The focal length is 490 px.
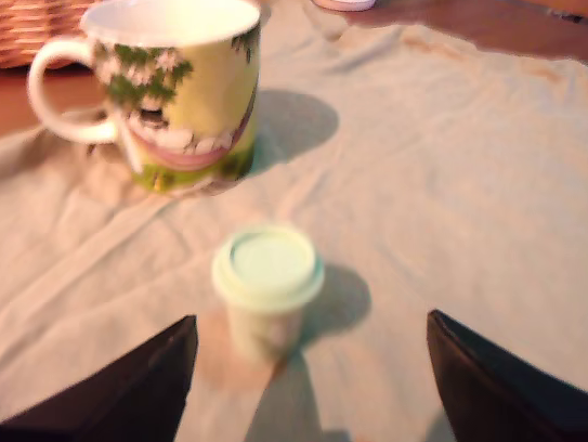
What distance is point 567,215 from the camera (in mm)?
249

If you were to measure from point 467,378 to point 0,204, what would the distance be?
0.727ft

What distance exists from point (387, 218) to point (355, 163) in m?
0.050

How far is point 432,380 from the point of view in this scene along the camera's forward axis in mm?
170

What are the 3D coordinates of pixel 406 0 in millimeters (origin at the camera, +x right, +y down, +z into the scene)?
(130, -254, 566)

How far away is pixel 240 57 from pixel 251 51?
0.033 feet

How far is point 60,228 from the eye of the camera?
22.2 cm

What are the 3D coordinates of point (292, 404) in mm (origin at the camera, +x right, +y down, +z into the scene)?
(0, 60, 160)

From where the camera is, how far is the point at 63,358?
16.9cm

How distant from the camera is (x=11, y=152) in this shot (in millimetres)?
252

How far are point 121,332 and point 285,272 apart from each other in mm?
71

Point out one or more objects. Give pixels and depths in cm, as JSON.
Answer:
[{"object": "basket", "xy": [44, 0], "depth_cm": 31.3}, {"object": "capsule", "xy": [265, 286], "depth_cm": 14.7}]

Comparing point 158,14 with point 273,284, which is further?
point 158,14

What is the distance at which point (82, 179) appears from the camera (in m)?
0.251

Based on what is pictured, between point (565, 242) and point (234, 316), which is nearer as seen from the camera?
point (234, 316)

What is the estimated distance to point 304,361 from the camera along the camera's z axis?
174 millimetres

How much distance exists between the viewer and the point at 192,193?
0.247m

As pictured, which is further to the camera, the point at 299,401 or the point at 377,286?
the point at 377,286
